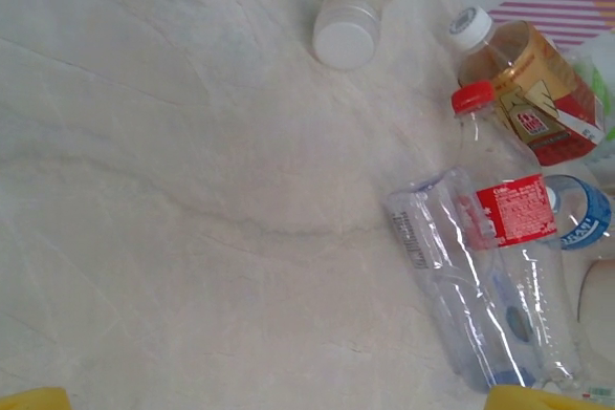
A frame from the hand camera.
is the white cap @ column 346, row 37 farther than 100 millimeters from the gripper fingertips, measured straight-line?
yes

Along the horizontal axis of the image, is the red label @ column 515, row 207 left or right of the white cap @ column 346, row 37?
right

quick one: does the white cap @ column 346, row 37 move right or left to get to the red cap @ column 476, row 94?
right

